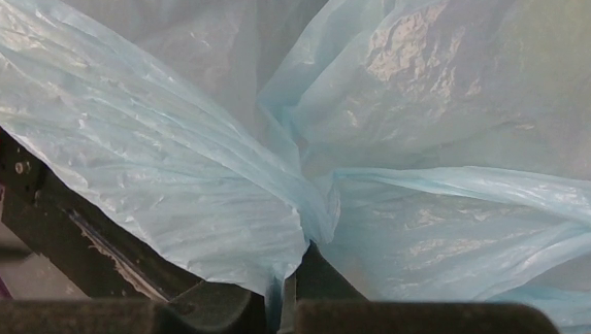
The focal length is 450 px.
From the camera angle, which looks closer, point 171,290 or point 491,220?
point 491,220

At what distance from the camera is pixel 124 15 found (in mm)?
213

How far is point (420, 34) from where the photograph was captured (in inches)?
7.83

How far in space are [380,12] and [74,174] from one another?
14.3 cm

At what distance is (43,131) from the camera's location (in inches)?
6.44

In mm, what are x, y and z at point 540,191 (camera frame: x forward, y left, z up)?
(191, -107, -11)

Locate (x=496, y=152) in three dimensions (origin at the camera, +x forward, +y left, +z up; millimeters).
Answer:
(208, -95, 7)

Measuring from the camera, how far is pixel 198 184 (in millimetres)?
155

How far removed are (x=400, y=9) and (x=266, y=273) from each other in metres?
0.148

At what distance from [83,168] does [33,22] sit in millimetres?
59

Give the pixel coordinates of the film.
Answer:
[280, 270]

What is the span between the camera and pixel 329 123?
0.218 metres

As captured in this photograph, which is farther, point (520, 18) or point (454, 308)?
point (520, 18)

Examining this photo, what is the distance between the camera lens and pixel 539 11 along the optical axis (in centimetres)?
19.1

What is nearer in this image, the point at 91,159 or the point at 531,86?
the point at 91,159

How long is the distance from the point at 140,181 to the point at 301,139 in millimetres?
87

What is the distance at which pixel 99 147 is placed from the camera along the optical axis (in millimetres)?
163

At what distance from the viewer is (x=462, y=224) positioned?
213mm
